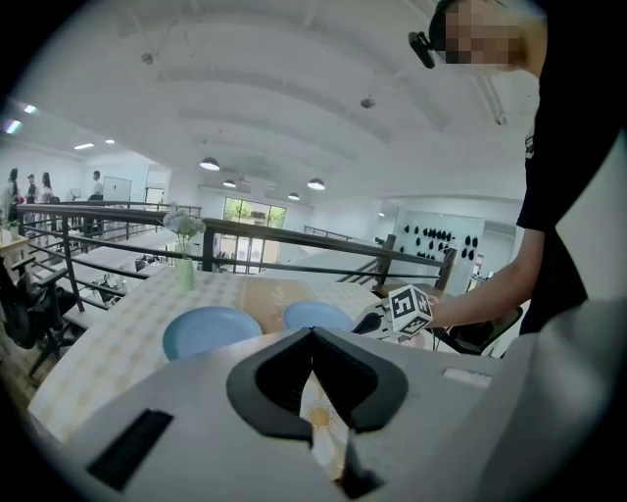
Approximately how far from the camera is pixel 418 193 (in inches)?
96.74

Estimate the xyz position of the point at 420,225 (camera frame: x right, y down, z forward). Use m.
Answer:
(3.217, -0.796, 3.835)

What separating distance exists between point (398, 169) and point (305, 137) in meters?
2.388

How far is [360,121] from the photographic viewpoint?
2.416 m

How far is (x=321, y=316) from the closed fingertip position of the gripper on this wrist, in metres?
0.464

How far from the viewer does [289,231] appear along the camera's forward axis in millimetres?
894

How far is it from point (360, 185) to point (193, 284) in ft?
14.473

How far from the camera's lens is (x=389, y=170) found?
3028 millimetres

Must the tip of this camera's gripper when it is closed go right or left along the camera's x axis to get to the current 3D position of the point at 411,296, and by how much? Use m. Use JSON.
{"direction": "right", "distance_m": 0.192}

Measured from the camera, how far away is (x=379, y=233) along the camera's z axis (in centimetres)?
489.7

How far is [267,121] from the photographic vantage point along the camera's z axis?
105.71 inches

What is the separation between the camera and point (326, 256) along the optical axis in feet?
8.794

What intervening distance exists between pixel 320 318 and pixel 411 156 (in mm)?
3623

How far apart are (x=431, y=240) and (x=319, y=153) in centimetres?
404.6

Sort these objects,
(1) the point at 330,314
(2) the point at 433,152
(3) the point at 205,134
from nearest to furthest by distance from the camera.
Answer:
(1) the point at 330,314, (2) the point at 433,152, (3) the point at 205,134

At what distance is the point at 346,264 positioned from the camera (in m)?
2.814

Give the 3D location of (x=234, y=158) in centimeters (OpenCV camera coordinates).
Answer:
(-259.3, -312.8, 410.3)

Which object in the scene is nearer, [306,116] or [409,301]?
[409,301]

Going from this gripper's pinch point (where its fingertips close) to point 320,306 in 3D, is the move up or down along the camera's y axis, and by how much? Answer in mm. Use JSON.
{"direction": "down", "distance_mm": 159}

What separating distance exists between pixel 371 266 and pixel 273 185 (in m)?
4.727

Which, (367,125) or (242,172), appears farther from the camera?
(242,172)

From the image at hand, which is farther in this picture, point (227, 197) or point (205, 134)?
point (227, 197)

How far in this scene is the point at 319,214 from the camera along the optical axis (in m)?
5.801

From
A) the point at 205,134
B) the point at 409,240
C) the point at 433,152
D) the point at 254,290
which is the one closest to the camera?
the point at 254,290

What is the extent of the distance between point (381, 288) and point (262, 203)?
5.787 meters

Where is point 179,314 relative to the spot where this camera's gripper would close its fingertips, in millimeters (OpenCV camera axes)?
(-421, 138, 239)

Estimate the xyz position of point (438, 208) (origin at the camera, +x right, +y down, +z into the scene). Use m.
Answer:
(3.243, -1.147, 3.088)
